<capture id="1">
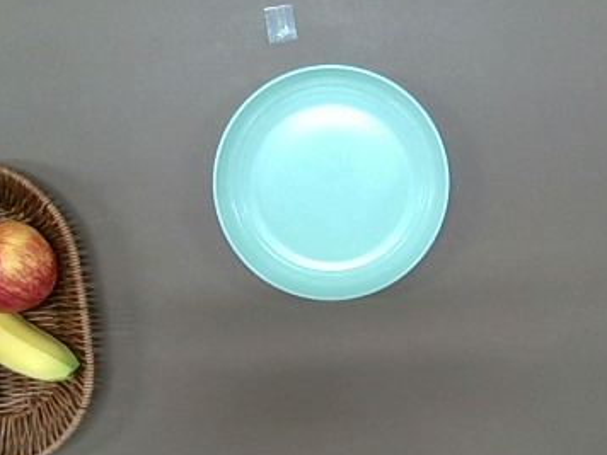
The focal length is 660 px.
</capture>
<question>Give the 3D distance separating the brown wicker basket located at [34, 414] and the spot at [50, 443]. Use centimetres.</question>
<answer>Approx. 3.1 centimeters</answer>
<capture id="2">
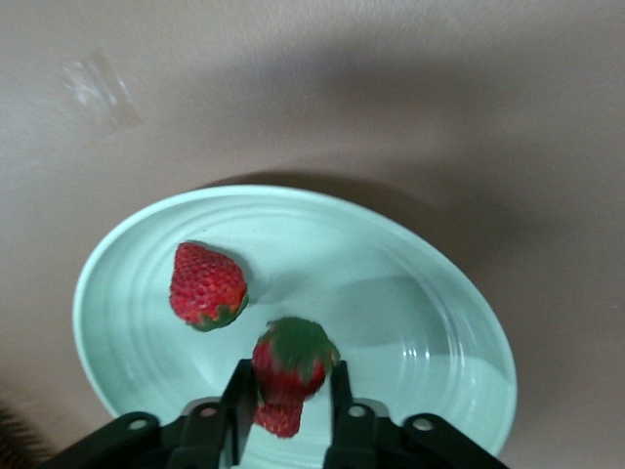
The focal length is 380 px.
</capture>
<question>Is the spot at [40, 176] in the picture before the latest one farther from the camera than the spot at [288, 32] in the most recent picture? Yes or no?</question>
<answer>Yes</answer>
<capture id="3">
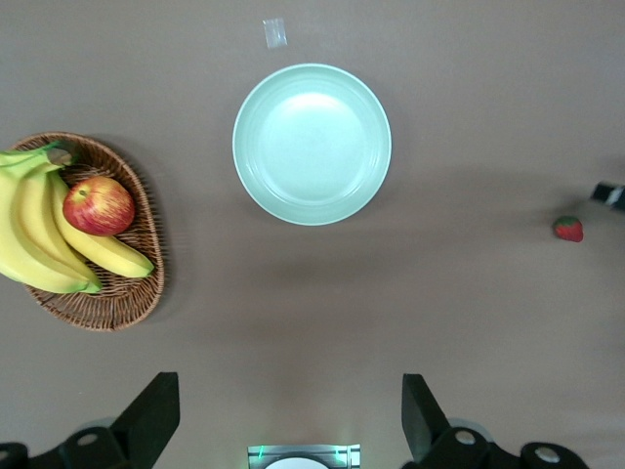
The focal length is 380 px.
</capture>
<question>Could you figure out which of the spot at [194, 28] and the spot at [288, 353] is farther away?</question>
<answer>The spot at [288, 353]</answer>
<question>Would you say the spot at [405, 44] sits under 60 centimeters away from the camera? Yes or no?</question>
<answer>Yes</answer>
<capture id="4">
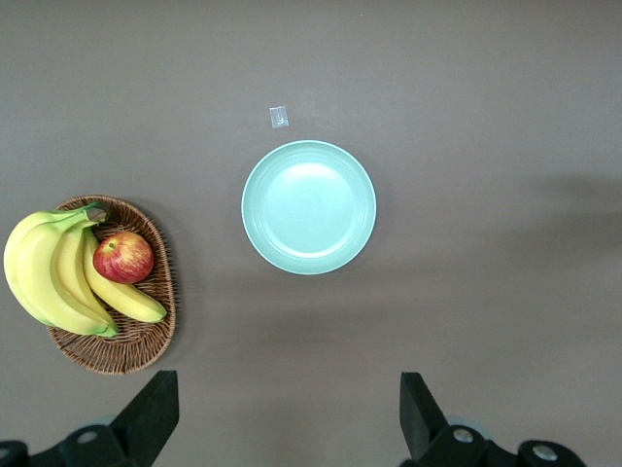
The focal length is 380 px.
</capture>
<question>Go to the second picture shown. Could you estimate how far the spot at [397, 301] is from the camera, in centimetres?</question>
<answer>Approx. 16.2 centimeters</answer>
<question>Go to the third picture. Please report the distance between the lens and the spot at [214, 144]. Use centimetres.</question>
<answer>Approx. 49.3 centimeters</answer>
